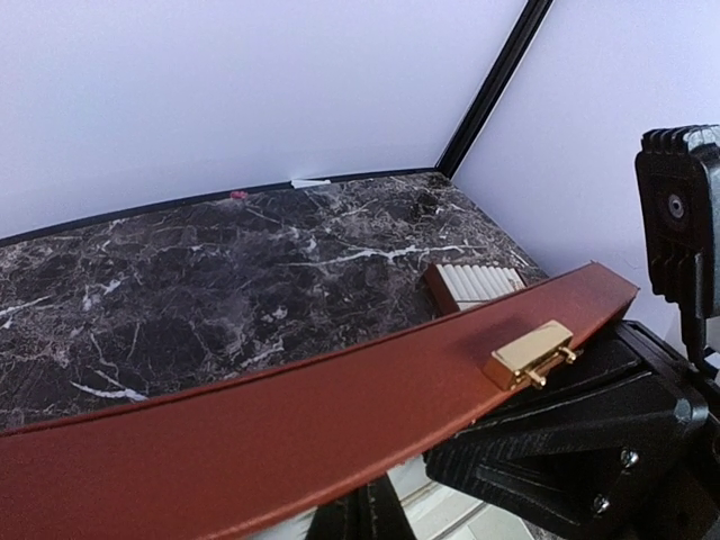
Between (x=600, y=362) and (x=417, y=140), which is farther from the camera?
(x=417, y=140)

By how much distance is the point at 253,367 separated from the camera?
303mm

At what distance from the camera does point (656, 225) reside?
0.310 feet

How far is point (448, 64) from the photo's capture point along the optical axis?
545 millimetres

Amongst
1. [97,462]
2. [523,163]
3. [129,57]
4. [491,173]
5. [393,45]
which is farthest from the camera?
[491,173]

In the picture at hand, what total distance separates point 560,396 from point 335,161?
513 millimetres

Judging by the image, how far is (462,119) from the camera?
0.69 metres

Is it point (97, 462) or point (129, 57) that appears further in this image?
point (129, 57)

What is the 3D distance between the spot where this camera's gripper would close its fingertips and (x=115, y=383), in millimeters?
239

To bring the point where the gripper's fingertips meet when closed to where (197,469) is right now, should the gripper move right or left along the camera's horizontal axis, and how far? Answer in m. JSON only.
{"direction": "left", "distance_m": 0.027}

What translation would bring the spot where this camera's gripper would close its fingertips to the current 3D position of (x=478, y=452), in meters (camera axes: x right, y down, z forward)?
(0.036, 0.000, 0.010)

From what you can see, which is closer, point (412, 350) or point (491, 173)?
point (412, 350)

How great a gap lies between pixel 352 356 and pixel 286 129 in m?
0.43

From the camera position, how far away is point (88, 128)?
0.29 m

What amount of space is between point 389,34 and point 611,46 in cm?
38.6

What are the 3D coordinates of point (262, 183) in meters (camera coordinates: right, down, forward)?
(-0.119, -0.119, 0.506)

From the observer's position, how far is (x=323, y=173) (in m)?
0.57

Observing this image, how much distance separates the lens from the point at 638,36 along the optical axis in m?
0.42

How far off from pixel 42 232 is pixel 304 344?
294 millimetres

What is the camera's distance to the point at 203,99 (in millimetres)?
358

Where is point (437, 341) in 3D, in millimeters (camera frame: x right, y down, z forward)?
(21, 17, 93)

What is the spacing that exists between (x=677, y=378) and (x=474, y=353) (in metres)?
0.08

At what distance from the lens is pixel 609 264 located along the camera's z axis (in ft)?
1.86

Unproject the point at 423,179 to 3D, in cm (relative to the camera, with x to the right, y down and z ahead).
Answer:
(12.7, -16.0, 65.0)

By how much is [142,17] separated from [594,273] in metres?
0.38

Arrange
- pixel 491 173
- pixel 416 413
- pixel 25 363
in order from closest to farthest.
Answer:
pixel 416 413 → pixel 25 363 → pixel 491 173

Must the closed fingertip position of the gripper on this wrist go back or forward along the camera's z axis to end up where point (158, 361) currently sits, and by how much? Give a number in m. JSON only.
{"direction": "forward", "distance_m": 0.181}
